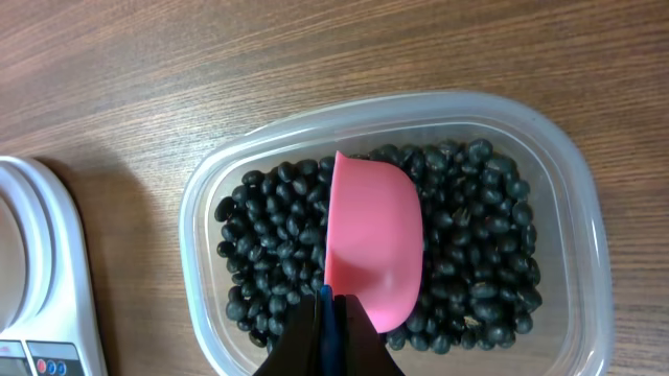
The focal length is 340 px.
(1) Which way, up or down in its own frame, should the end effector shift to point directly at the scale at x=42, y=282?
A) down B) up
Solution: A) down
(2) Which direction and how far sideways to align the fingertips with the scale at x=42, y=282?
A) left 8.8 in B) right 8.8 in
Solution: A) left 8.8 in
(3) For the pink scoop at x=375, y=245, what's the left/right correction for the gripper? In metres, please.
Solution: Right 0.016 m
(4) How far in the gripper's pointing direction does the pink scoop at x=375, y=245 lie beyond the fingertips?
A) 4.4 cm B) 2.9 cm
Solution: B) 2.9 cm
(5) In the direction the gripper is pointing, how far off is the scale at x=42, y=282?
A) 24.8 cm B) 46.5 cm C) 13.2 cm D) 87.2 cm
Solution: C) 13.2 cm
